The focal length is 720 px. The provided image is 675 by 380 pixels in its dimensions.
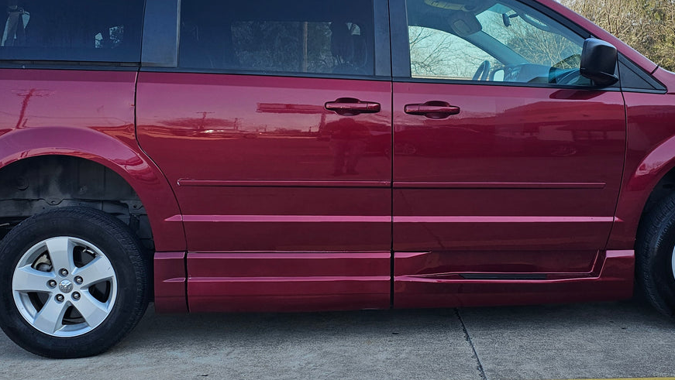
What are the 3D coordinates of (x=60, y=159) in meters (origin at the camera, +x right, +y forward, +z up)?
(-1.44, 3.84, 0.16)

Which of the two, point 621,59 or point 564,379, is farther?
point 621,59

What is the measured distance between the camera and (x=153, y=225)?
12.2 feet

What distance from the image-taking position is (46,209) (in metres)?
3.87

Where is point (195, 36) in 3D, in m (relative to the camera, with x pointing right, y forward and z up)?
(-0.73, 3.78, 0.79)

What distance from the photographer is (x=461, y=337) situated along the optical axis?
3.87m

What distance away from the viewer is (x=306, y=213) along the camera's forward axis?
3.70 meters

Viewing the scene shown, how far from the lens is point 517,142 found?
367cm

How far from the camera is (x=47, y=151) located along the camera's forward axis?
3.64 meters

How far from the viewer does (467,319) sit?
421 cm

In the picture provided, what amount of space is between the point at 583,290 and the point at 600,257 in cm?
20

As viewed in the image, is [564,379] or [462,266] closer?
[564,379]

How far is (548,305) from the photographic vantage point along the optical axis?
14.8 ft

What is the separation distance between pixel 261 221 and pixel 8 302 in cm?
131

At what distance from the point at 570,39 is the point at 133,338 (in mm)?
2925

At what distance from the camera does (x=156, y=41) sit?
376 cm

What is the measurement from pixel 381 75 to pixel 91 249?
1.72 metres

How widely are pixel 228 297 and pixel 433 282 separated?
3.49 ft

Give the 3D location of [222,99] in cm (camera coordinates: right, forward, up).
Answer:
(-57, 365, 45)

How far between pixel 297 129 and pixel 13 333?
1.75 metres

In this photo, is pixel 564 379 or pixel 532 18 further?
pixel 532 18
